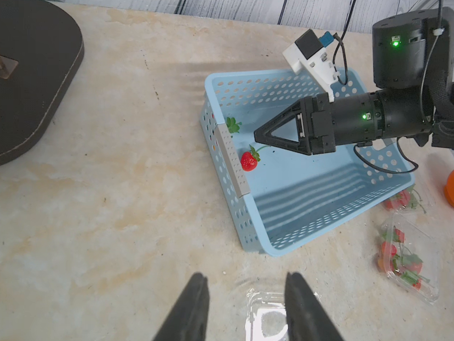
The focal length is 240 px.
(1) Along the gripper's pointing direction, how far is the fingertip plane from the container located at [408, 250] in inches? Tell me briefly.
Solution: Looks like 8.7 inches.
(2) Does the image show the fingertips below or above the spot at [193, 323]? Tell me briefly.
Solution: The fingertips appear above the spot at [193, 323] in the image.
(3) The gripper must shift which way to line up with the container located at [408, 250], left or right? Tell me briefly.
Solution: right
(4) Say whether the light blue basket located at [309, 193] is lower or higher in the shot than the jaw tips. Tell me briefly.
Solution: The light blue basket located at [309, 193] is higher in the shot.
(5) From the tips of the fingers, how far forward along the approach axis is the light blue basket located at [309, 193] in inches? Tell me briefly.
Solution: About 9.4 inches along the axis.
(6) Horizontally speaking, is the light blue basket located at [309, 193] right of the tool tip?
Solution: Yes
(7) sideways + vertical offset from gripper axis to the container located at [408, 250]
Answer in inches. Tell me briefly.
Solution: Go 11.4 inches to the right and 10.0 inches down.
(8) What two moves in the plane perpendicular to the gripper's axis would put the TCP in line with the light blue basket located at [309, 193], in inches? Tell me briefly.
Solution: Go 4.5 inches to the right and 6.1 inches down.
